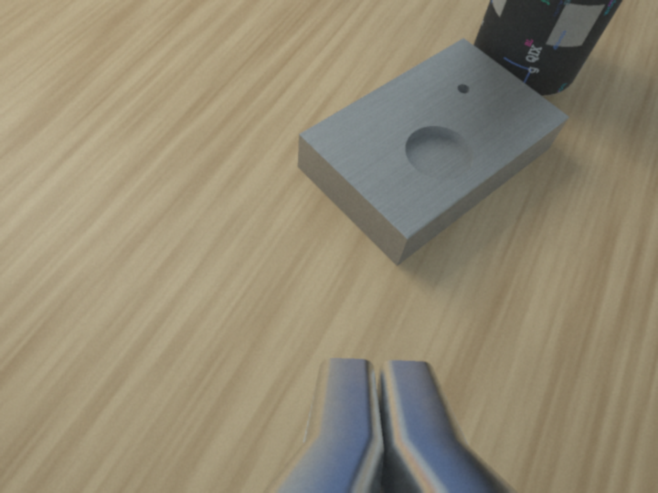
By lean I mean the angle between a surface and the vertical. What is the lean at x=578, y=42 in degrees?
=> 0 deg
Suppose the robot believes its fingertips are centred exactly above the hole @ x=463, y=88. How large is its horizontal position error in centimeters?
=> 16 centimetres
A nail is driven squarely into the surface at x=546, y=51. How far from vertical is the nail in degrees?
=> 90 deg
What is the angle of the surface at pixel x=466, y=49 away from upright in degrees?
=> 90 deg
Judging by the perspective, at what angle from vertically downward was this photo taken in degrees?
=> 30 deg
